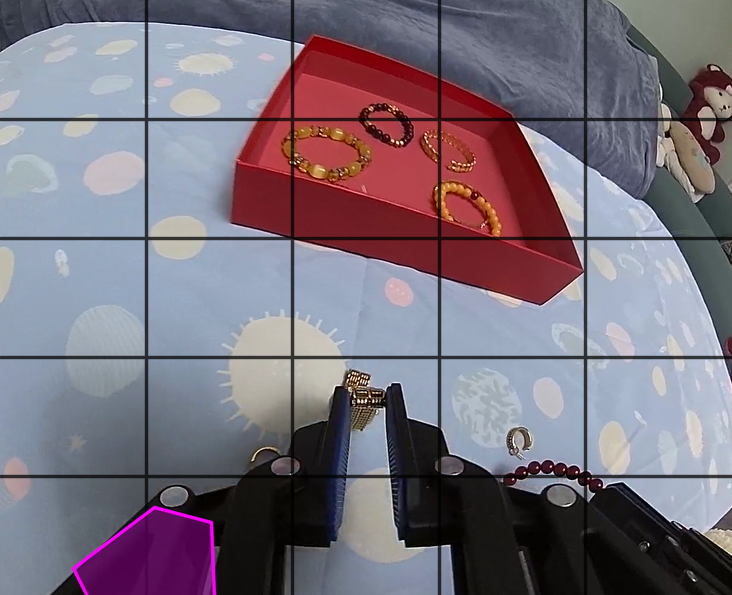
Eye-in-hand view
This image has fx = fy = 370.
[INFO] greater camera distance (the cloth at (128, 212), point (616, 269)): point (616, 269)
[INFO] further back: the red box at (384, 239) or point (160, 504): the red box at (384, 239)
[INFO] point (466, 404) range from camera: 0.201 metres
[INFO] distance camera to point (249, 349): 0.175 metres
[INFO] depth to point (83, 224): 0.171 metres
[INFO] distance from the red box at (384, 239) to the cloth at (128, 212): 0.161 metres
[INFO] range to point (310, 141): 0.277 metres
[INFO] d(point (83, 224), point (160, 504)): 0.191 metres
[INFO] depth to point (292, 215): 0.204 metres
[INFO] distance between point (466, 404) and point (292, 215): 0.148 metres
